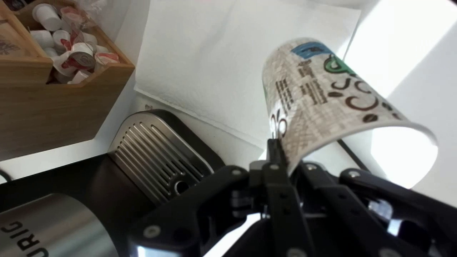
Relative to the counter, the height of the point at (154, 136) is 0.038 metres.
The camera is 0.331 metres above the counter.
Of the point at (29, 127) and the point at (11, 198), the point at (29, 127) is lower.
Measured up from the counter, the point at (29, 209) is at 0.228 metres.
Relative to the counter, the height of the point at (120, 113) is 0.000 metres.
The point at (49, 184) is 0.143 metres above the counter.
